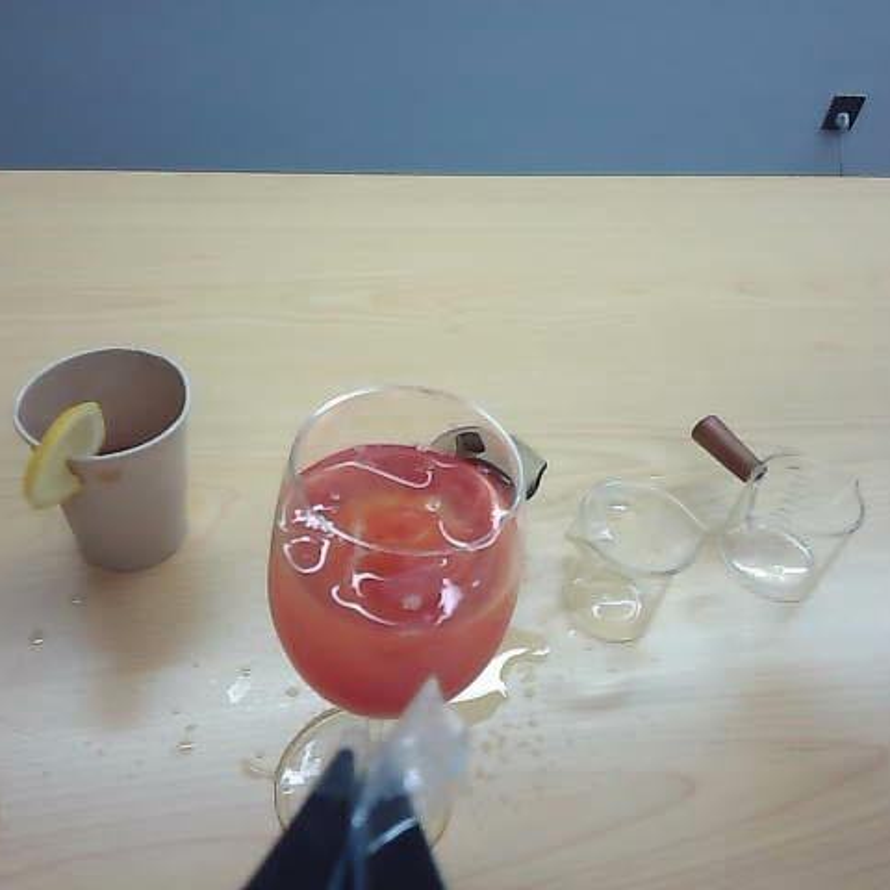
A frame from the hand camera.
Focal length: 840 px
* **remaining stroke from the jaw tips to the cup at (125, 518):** 26.5 cm.
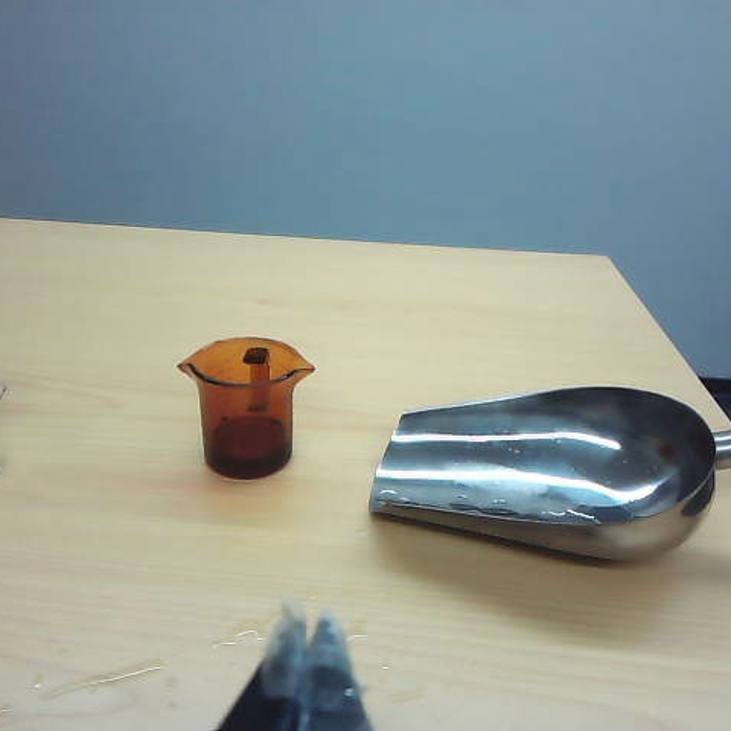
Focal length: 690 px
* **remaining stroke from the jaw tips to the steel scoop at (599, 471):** 22.5 cm.
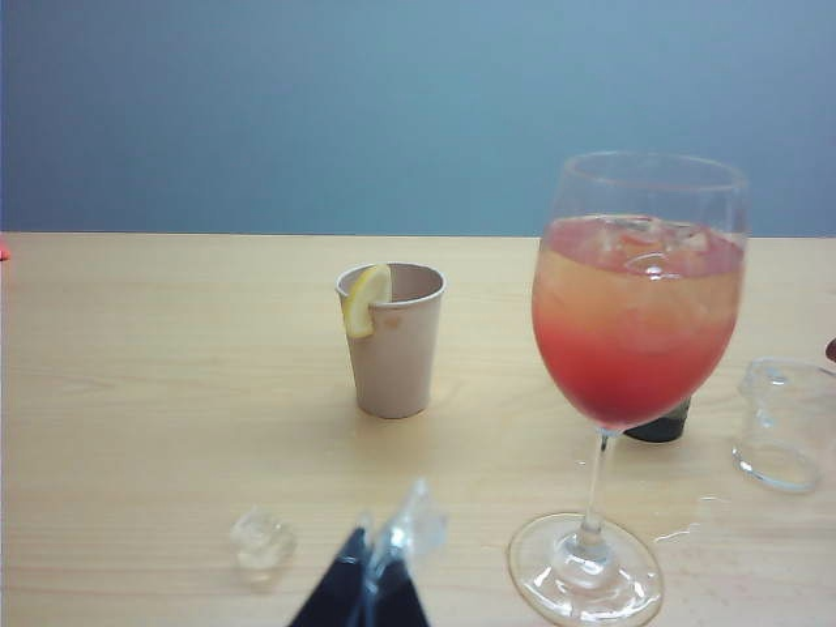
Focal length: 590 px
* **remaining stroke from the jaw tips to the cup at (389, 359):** 26.3 cm.
